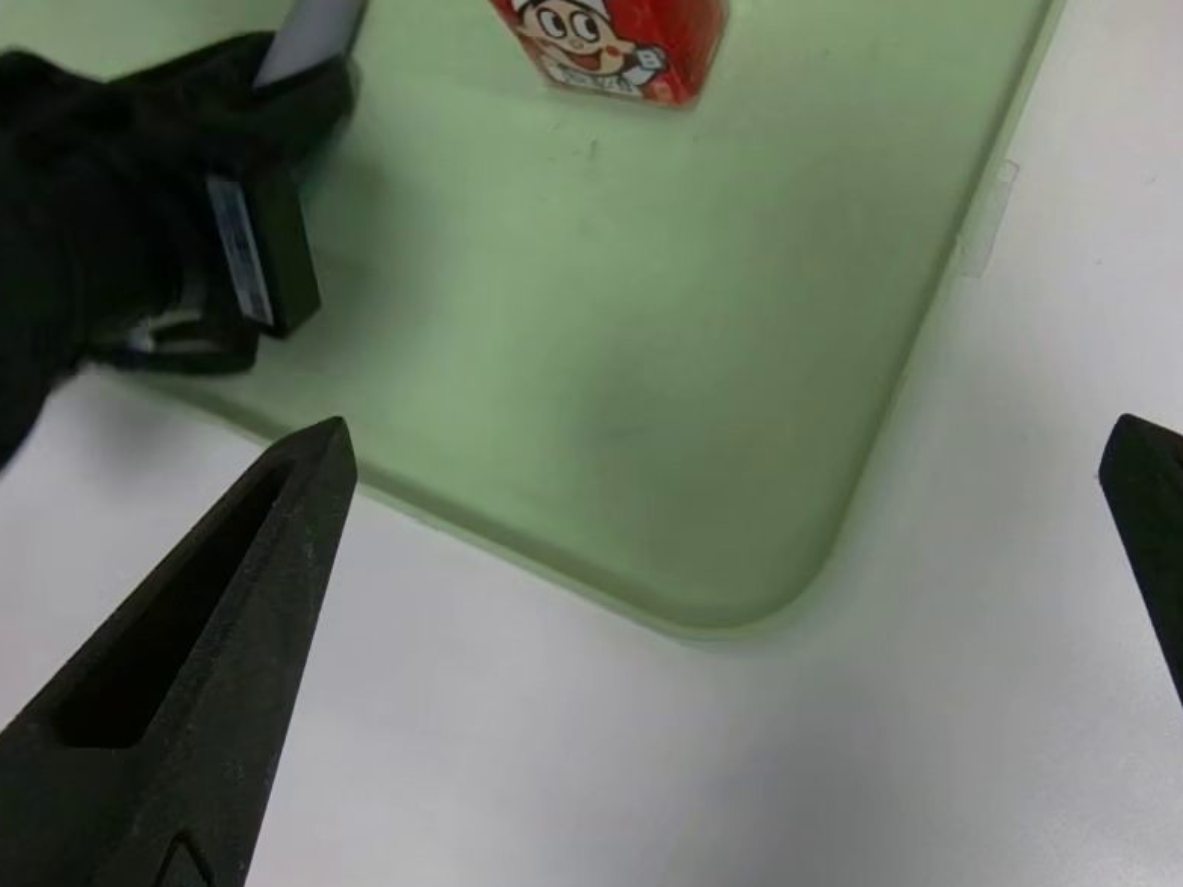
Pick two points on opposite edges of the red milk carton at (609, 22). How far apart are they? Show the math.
True size ≈ 5.8 cm
Edges: (507, 22), (723, 22)
Size in the image = 723 - 507 = 216 px
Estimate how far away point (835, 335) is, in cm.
25.4
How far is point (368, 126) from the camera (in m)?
0.309
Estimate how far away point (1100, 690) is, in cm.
22.4
